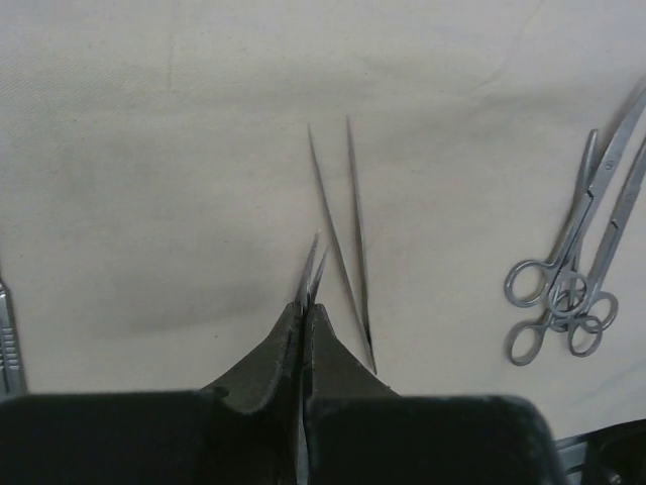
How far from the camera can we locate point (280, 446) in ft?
0.183

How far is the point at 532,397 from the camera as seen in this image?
10.19 inches

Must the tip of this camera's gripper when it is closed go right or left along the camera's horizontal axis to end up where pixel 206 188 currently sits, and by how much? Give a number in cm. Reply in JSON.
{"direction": "left", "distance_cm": 4.4}

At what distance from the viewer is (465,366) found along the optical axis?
0.770ft

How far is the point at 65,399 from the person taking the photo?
1.33 inches

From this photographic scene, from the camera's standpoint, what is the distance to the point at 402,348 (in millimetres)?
218

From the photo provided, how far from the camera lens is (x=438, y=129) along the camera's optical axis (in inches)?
7.22

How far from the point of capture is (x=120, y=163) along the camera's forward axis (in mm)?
154

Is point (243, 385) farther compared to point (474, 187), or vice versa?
point (474, 187)

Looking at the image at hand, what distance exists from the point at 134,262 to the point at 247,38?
0.103 metres

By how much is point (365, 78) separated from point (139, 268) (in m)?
0.127

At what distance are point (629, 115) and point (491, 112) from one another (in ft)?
0.284

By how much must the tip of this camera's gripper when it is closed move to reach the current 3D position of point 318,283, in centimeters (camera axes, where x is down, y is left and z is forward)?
(-0.6, -0.3, 4.4)

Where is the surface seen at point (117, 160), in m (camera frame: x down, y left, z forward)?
(-0.034, 0.084, 0.154)

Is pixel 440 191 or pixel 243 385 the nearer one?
pixel 243 385

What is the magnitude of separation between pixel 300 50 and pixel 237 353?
0.140m

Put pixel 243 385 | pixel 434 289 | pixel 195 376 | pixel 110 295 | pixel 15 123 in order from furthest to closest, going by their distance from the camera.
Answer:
pixel 434 289
pixel 195 376
pixel 110 295
pixel 15 123
pixel 243 385

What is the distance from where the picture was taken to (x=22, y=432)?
0.031 meters

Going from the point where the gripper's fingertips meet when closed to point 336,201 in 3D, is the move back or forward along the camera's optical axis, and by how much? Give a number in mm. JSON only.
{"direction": "forward", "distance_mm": 33}

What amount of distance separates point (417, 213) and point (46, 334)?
176 mm

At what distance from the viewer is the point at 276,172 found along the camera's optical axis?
0.171m

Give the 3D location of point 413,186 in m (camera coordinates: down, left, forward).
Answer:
(-0.029, -0.040, 0.189)

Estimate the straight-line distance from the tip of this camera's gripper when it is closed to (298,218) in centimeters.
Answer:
4.9

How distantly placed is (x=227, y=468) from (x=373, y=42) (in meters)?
0.167

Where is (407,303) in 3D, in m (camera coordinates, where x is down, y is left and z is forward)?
(0.031, -0.041, 0.210)

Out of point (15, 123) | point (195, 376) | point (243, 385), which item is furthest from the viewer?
point (195, 376)

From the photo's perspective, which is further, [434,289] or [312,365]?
[434,289]
